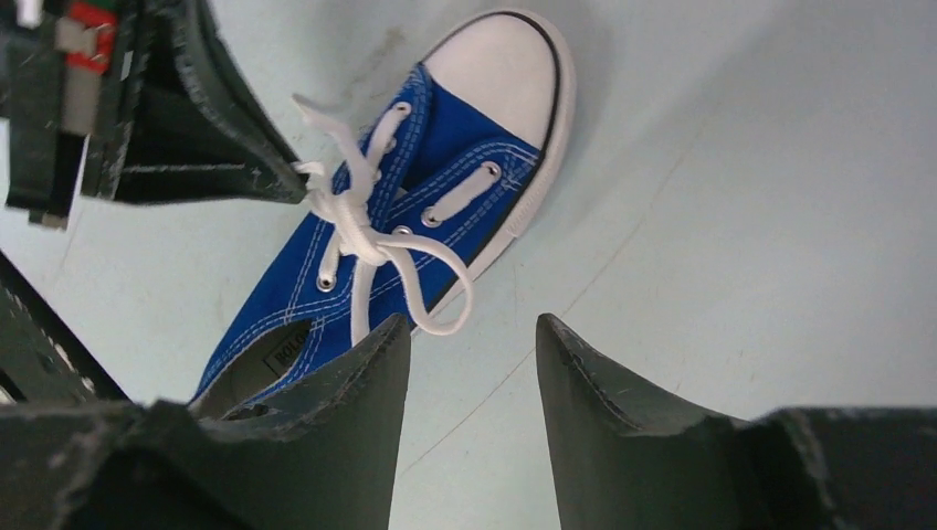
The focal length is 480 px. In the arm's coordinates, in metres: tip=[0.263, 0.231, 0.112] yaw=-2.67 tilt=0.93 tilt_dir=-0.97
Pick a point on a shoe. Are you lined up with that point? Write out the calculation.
Shoe: at (428, 201)
Going straight down, the gripper lands at: (506, 306)
Offset right in the image ≈ -0.029 m
Offset up in the image ≈ 0.049 m
Image right, in the arm's axes = (cos(yaw), sin(yaw)) = (cos(-2.67), sin(-2.67)) = (-0.891, -0.454)
Image up, in the arm's axes = (-sin(yaw), cos(yaw)) = (0.454, -0.891)
Move = offset right × image right + offset up × image up = -0.029 × (-0.891, -0.454) + 0.049 × (0.454, -0.891) = (0.048, -0.030) m
Target = tip + move = (0.263, 0.231) + (0.048, -0.030) = (0.311, 0.201) m
Length of the move = √(0.048² + (-0.030)²) = 0.057 m
Lined up (within 0.02 m)? 0.057 ≥ 0.02, so no
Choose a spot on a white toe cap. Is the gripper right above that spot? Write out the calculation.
White toe cap: at (493, 63)
Going straight down, the gripper lands at: (506, 306)
Offset right in the image ≈ 0.000 m
Offset up in the image ≈ 0.110 m
Image right, in the arm's axes = (cos(yaw), sin(yaw)) = (cos(-2.67), sin(-2.67)) = (-0.891, -0.454)
Image up, in the arm's axes = (-sin(yaw), cos(yaw)) = (0.454, -0.891)
Move = offset right × image right + offset up × image up = 0.000 × (-0.891, -0.454) + 0.110 × (0.454, -0.891) = (0.050, -0.098) m
Target = tip + move = (0.263, 0.231) + (0.050, -0.098) = (0.313, 0.133) m
Length of the move = √(0.050² + (-0.098)²) = 0.110 m
Lined up (within 0.02 m)? 0.110 ≥ 0.02, so no
